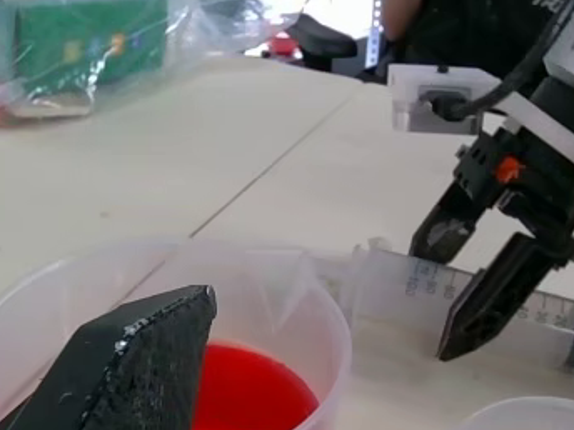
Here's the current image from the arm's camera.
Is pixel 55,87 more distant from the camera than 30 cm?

Yes.

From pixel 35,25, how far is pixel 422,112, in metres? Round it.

Roughly 0.31 m.

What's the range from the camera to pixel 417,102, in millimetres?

It's roughly 340 mm from the lens.

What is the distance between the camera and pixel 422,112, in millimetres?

I'd say 342 mm.

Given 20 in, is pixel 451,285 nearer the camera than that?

Yes.

